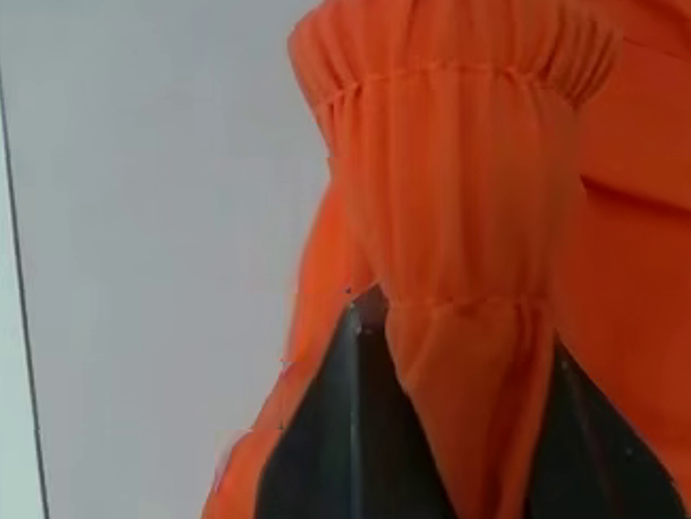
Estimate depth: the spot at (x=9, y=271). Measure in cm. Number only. 35.8
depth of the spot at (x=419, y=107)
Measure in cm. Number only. 6.8
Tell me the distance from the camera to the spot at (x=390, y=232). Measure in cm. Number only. 6.9
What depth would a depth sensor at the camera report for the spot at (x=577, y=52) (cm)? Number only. 7.3
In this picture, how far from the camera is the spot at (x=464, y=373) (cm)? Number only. 6.5
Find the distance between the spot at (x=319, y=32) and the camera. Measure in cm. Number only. 7.4
